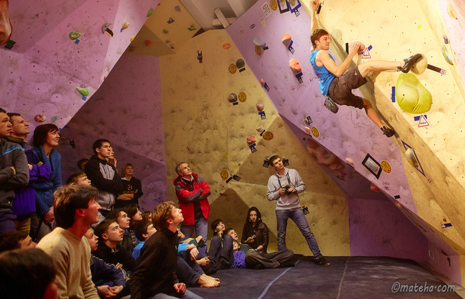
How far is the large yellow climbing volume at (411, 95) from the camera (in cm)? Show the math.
Edge pixels: (412, 73), (412, 113)
True size ≈ 29.6 cm
Size in pixels = 113 - 73 = 40 px
Focal length ≈ 360 px
Depth = focal length * true size / size in pixels = 360 * 29.6 / 40 = 266.4 cm
